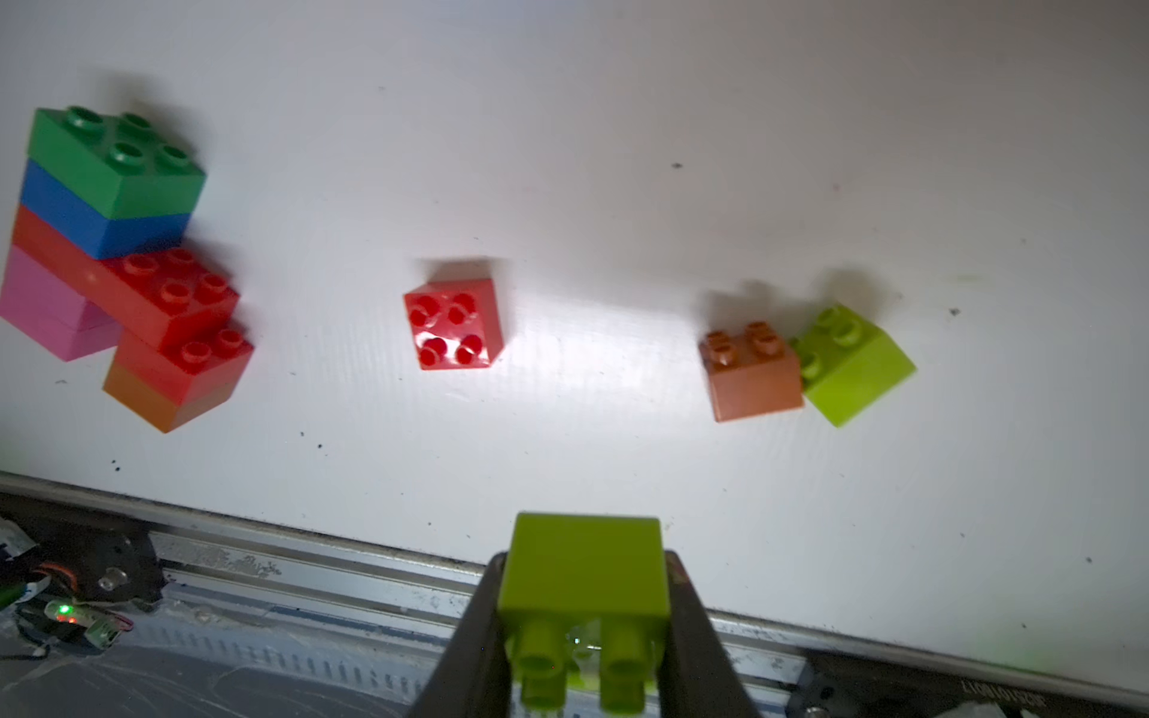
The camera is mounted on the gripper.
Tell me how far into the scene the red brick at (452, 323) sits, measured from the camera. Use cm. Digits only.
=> 16.1
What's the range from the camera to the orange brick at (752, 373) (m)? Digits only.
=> 0.143
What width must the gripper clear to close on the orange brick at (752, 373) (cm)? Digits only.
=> 3.1
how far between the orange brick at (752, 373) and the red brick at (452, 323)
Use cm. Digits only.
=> 11.5
